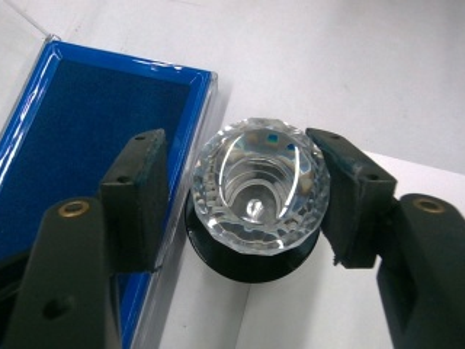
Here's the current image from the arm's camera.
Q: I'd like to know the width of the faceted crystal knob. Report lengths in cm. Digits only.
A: 3.9
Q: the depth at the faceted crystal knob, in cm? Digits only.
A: 9.8
